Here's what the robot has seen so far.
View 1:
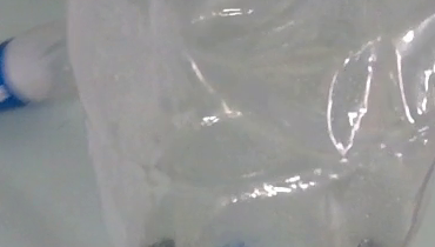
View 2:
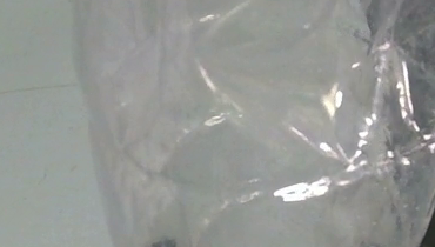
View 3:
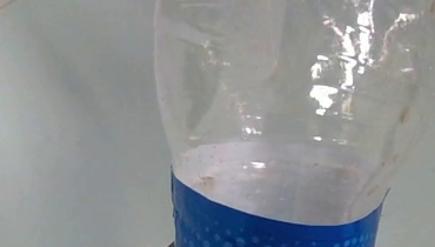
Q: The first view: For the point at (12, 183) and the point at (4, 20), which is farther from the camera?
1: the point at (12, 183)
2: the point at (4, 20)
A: 2
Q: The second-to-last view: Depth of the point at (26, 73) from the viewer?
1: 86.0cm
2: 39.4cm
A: 2
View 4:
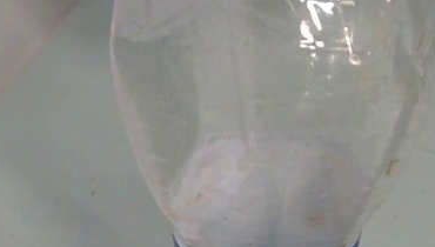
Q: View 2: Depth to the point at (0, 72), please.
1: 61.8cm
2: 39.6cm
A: 2
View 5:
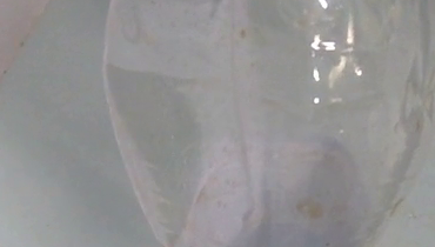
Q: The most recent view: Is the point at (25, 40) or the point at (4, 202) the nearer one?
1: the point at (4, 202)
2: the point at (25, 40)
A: 1
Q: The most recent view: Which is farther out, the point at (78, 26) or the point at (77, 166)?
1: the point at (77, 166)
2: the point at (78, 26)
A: 2
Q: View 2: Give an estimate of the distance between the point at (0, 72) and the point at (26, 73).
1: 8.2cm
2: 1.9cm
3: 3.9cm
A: 2
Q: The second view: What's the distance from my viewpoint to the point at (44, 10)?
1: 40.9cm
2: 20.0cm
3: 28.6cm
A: 1
